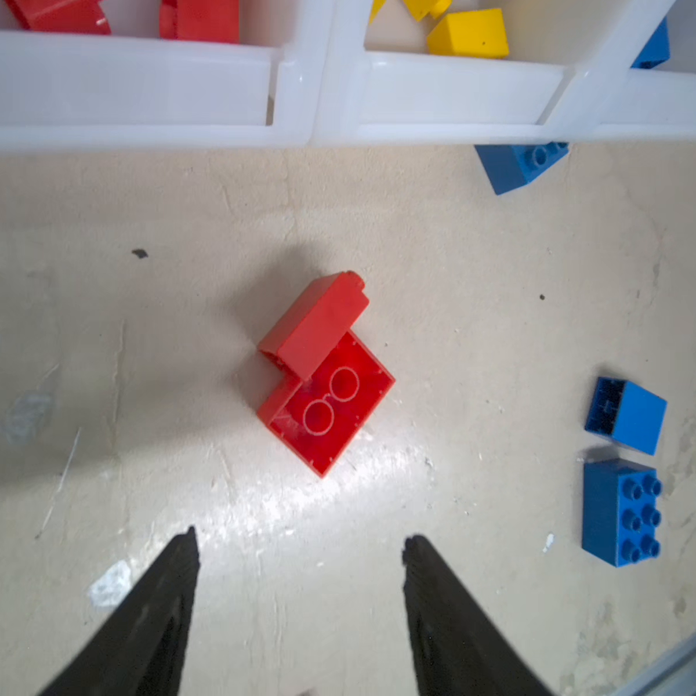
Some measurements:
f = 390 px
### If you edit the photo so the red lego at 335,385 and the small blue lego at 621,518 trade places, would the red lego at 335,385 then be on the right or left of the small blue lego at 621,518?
Right.

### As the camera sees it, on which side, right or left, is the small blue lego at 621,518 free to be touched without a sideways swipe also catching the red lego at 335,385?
Right.

